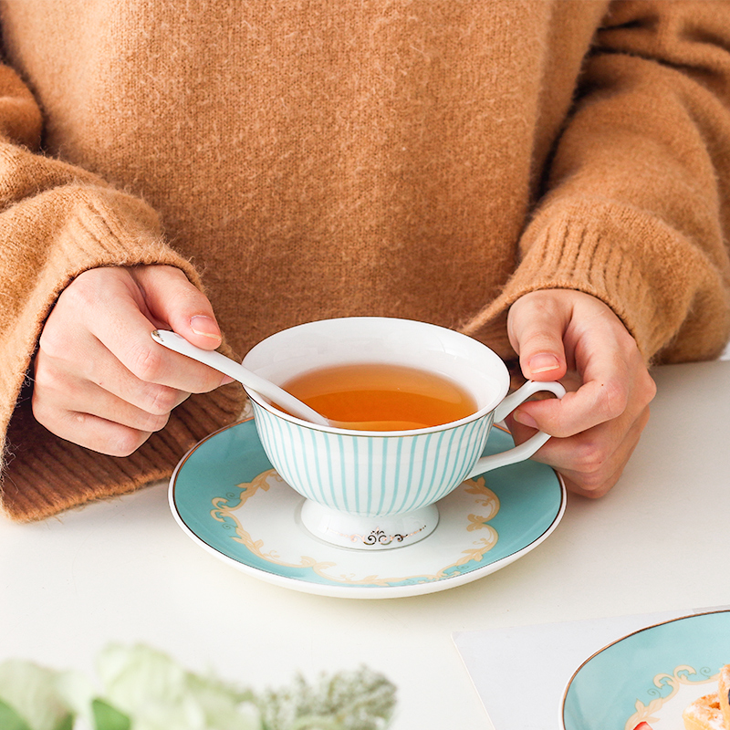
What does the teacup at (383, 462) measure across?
4.6 inches
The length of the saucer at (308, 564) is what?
5.8 inches
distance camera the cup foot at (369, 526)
17.5 inches
